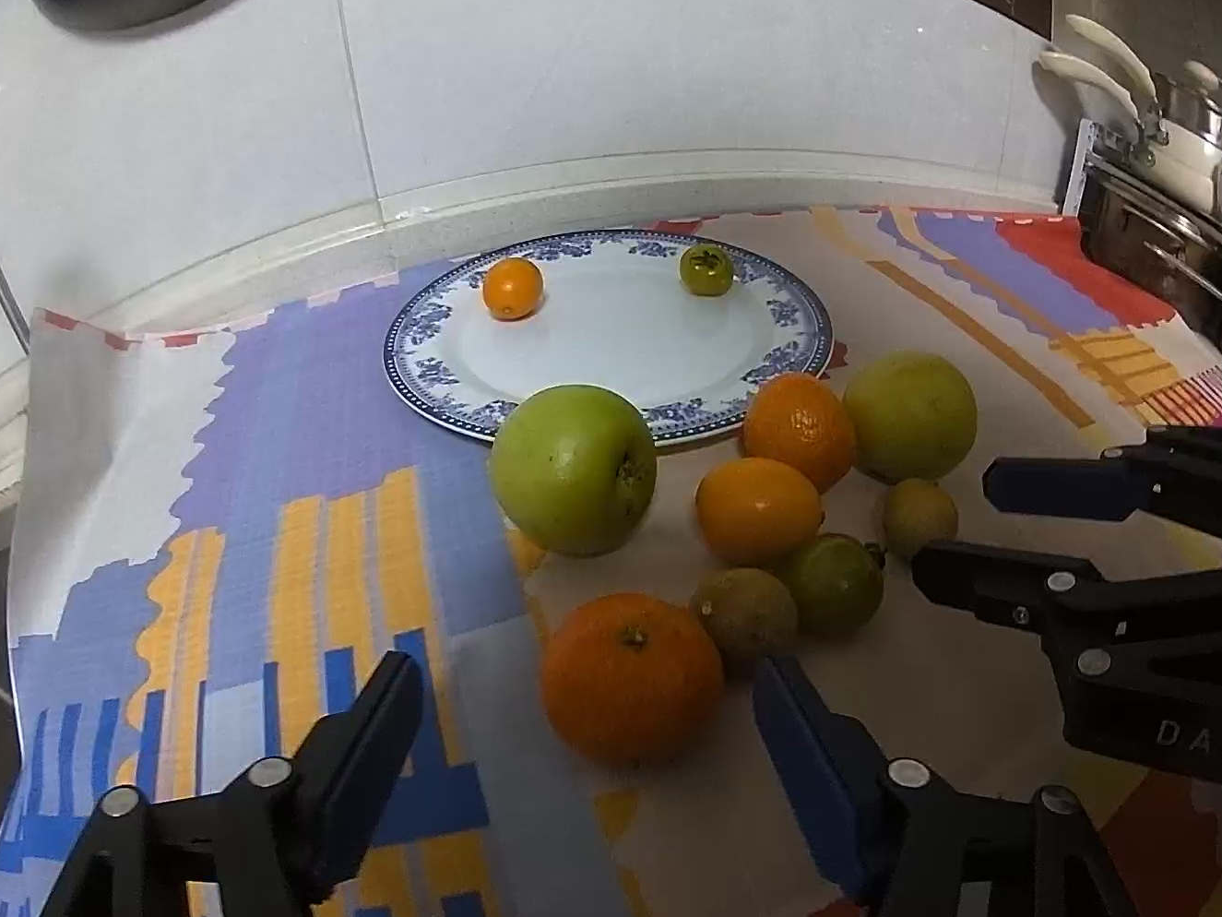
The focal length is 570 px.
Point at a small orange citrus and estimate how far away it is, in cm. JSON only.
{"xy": [632, 671], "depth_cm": 11.4}
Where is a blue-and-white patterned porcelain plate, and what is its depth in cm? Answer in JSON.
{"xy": [617, 321], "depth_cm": 27.6}
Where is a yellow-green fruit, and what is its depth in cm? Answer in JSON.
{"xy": [919, 513], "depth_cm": 15.3}
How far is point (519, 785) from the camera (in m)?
0.129
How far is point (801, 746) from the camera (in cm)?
8.2
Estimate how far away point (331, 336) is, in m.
0.294
